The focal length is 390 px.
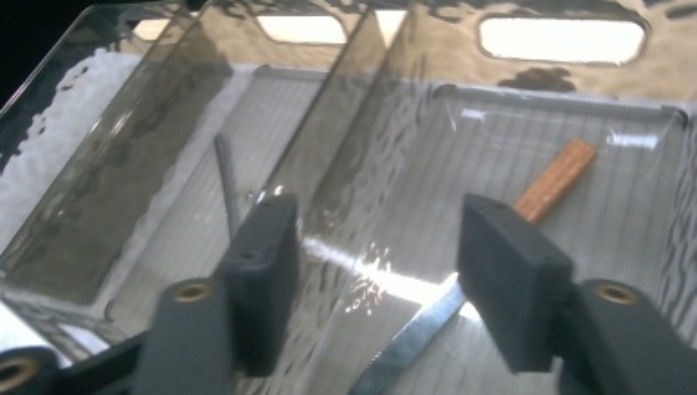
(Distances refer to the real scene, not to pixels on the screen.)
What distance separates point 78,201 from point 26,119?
0.176 metres

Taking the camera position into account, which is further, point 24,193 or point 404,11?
point 24,193

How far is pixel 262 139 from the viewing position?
0.328 meters

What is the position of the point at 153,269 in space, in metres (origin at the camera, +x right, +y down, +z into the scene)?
(-0.151, 0.056, 0.301)

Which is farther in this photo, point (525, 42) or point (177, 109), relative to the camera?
point (177, 109)

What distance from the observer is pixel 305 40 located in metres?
0.316

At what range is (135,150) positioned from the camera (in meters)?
0.300

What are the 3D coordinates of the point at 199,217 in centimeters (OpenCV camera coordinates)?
(-11.9, 1.6, 31.1)

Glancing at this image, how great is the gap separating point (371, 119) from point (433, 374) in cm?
13.9

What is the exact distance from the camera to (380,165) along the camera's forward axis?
0.790 ft

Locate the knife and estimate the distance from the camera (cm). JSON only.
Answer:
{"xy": [431, 320], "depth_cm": 21.4}

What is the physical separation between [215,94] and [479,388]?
1.039ft

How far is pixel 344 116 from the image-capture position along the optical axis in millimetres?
248

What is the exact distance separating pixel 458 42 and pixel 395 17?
0.043 metres

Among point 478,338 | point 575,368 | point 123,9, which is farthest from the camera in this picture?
point 123,9

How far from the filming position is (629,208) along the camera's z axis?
210 millimetres

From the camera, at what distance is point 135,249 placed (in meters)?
0.313

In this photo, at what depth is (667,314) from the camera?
0.540ft
